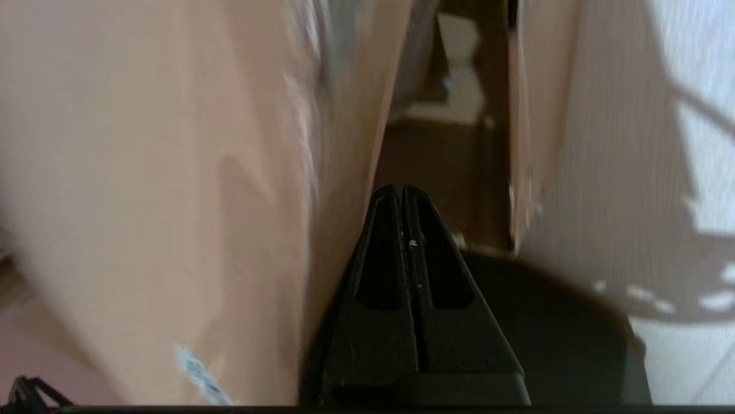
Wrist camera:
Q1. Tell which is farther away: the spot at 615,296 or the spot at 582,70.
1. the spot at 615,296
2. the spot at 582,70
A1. 1

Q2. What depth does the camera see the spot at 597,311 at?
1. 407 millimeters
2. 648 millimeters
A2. 1

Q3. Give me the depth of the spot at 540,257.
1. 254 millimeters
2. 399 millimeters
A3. 2

